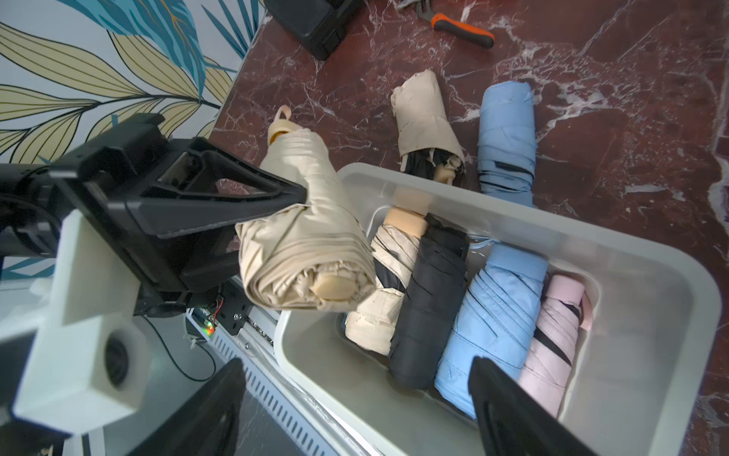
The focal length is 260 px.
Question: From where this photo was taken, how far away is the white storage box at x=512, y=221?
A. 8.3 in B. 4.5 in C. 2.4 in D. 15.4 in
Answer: A.

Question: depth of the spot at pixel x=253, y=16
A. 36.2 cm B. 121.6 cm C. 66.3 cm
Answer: C.

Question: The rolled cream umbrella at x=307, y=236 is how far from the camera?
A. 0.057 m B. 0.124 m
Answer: B.

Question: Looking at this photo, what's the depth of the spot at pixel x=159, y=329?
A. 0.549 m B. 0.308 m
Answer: A.

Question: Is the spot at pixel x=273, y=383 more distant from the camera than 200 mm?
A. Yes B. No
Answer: A.

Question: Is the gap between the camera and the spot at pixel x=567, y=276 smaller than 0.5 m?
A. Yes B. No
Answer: A.

